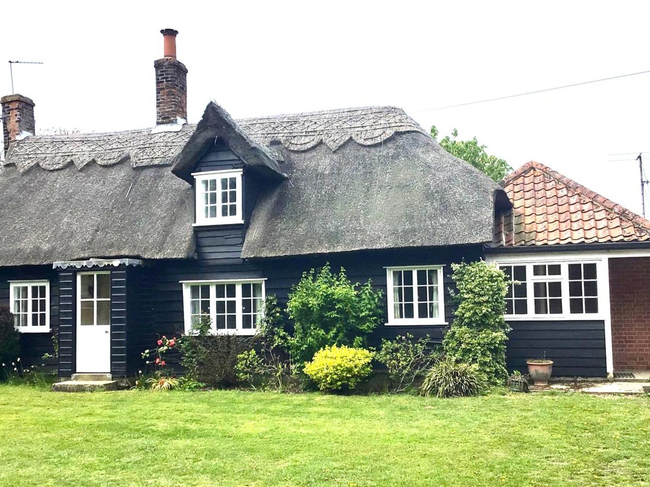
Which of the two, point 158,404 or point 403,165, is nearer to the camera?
point 158,404

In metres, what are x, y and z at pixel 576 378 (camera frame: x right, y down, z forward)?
(5.00, 2.69, 13.00)

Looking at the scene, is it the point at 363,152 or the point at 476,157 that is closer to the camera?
the point at 363,152

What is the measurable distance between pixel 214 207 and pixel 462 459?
31.9 feet

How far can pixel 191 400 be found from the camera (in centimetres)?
1193

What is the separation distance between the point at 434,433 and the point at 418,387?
4.47 m

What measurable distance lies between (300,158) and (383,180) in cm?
247

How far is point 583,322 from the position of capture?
13058 millimetres

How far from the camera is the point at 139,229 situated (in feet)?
50.1

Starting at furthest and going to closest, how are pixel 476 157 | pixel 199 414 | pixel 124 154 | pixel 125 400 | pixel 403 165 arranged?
1. pixel 476 157
2. pixel 124 154
3. pixel 403 165
4. pixel 125 400
5. pixel 199 414

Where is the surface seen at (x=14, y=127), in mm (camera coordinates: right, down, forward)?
(-9494, -3554, 20148)

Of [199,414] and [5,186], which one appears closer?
[199,414]

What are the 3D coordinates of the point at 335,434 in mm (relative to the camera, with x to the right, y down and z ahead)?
(132, 2503, 8527)

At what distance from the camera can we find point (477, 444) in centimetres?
774

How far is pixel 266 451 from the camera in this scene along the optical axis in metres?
7.62

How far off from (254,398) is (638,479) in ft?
24.0

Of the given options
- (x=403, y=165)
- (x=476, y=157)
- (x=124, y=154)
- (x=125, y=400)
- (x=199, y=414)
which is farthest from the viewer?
(x=476, y=157)

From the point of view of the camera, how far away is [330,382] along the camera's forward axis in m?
12.4

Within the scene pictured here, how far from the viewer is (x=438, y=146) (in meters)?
15.8

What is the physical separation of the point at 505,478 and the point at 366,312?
708cm

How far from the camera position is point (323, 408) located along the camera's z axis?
1071 centimetres

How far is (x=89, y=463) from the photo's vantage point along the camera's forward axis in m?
7.22

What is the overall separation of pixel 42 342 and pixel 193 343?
4.25 metres
